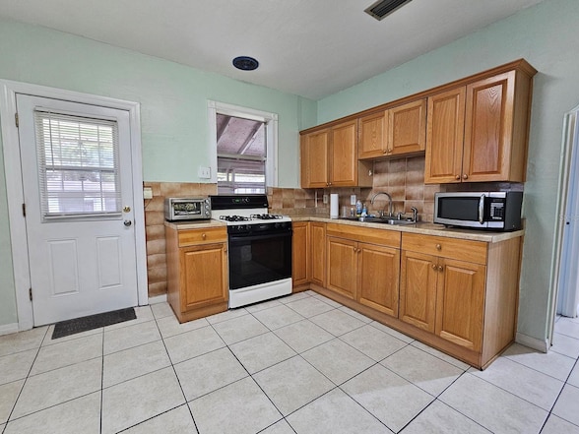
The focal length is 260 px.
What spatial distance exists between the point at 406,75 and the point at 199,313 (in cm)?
330

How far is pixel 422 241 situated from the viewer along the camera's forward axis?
210 centimetres

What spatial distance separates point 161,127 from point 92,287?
5.86 feet

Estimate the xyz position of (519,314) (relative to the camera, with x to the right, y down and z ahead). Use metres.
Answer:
(1.85, 0.79, 2.15)

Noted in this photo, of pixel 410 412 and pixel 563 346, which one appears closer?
pixel 410 412

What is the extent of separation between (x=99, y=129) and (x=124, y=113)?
28cm

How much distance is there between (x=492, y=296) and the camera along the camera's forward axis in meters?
1.86

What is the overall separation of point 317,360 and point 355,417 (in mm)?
506

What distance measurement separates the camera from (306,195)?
3949 millimetres

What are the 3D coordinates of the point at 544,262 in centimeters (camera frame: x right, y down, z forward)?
(194, 35, 203)

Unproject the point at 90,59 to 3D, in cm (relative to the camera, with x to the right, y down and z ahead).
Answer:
(-188, -148, 240)

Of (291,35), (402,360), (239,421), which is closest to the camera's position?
(239,421)

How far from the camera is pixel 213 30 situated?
2.24 m

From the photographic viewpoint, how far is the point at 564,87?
1.91 meters

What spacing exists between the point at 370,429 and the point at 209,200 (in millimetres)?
2359

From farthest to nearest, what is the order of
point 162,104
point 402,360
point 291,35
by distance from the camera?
point 162,104
point 291,35
point 402,360

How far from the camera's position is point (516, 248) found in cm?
207

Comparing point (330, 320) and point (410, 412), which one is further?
point (330, 320)

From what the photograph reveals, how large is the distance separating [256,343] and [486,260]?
1.78 meters

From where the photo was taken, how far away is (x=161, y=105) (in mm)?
2774

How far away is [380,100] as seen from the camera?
10.2 feet

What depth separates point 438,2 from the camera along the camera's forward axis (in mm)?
1953

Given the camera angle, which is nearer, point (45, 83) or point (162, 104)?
point (45, 83)
